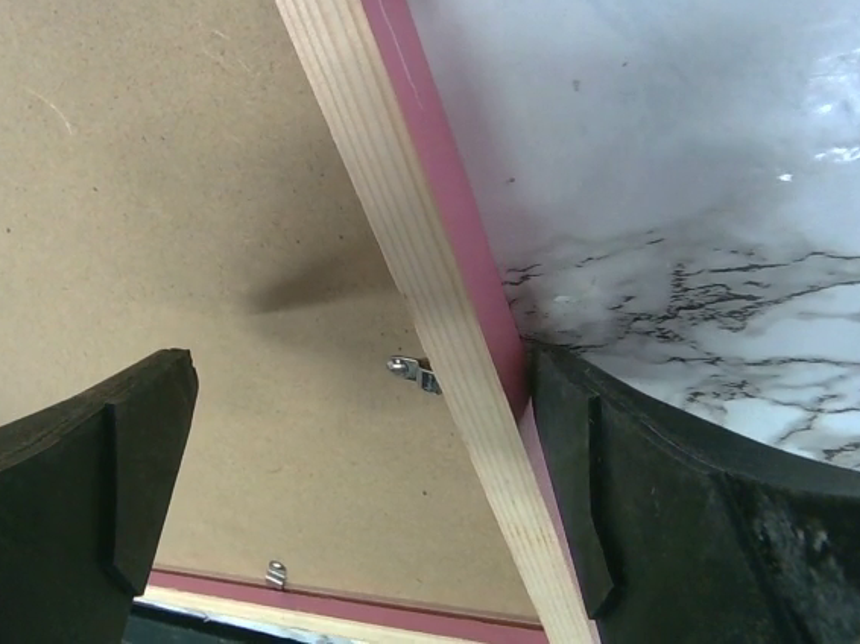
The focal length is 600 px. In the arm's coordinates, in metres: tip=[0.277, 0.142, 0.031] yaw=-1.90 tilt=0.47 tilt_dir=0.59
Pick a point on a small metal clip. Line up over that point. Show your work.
Small metal clip: pixel (414, 369)
Going straight down, the gripper lands at: (387, 320)
Offset right in the picture: about 0.008 m
Offset up in the picture: about -0.015 m
Picture right, in the arm's axes = (cos(yaw), sin(yaw)) = (cos(-1.90), sin(-1.90)) = (-0.323, -0.946)
Picture up, in the arm's axes = (-sin(yaw), cos(yaw)) = (0.946, -0.323)
Move = offset right * picture right + offset up * picture up = 0.008 * (-0.323, -0.946) + (-0.015) * (0.946, -0.323) = (-0.017, -0.003) m
Goal = tip + move = (0.277, 0.142) + (-0.017, -0.003) = (0.260, 0.139) m
Length of the move = sqrt((-0.017)^2 + (-0.003)^2) = 0.017 m
Lined up before the move (within 0.02 m)? 0.017 < 0.02, so yes
